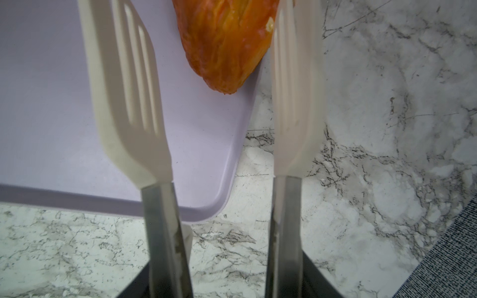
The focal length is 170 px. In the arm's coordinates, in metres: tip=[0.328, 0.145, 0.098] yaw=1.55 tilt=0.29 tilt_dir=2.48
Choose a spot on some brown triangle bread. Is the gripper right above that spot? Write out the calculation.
Brown triangle bread: pixel (227, 46)
Going straight down, the gripper lands at: (215, 176)
Offset right in the picture ≈ 0.006 m
Offset up in the picture ≈ 0.103 m
Picture right, in the arm's axes = (cos(yaw), sin(yaw)) = (cos(1.55), sin(1.55)) = (0.021, 1.000)
Picture up, in the arm's axes = (-sin(yaw), cos(yaw)) = (-1.000, 0.021)
Move = offset right * picture right + offset up * picture up = 0.006 * (0.021, 1.000) + 0.103 * (-1.000, 0.021) = (-0.103, 0.008) m
Target = tip + move = (0.328, 0.145) + (-0.103, 0.008) = (0.225, 0.153) m
Distance to move = sqrt((-0.103)^2 + 0.008^2) = 0.103 m
Lined up (within 0.02 m)? 0.103 >= 0.02, so no
